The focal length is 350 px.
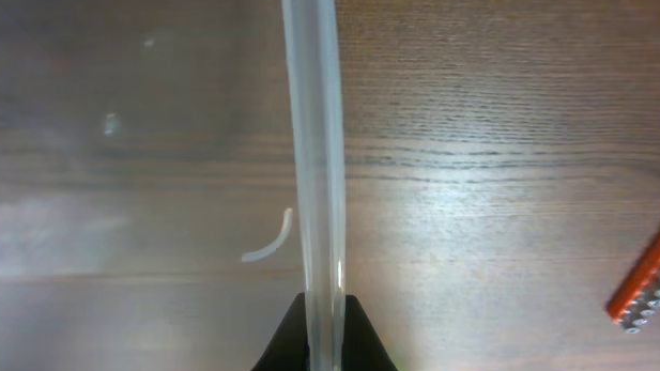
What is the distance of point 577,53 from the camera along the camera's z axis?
0.176m

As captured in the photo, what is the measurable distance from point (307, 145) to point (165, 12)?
0.093m

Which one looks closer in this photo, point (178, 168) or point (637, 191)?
point (178, 168)

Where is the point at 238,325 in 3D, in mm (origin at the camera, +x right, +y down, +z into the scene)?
(-77, 117, 289)

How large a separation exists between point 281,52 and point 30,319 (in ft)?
0.954

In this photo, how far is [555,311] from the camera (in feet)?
1.010

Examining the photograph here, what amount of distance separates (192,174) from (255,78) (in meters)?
0.071

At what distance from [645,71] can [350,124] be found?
0.517ft

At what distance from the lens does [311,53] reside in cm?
16.9

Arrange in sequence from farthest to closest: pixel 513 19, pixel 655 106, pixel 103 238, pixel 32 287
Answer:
pixel 32 287, pixel 103 238, pixel 655 106, pixel 513 19

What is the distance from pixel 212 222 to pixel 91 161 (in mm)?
76

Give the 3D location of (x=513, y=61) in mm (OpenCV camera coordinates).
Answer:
(93, -63, 176)

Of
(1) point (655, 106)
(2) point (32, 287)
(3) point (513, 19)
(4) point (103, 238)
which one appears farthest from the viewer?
(2) point (32, 287)

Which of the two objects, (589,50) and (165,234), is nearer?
(589,50)

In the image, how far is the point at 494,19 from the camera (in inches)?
6.44

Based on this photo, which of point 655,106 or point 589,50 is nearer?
point 589,50

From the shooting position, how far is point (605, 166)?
0.715ft

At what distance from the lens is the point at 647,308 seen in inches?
12.29

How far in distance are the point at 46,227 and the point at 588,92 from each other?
332 mm

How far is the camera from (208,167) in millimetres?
200

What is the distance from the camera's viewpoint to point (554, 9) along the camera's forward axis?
16.3 cm

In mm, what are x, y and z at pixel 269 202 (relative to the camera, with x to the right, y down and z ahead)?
(-38, 11, 217)

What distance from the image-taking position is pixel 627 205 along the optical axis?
0.239 meters
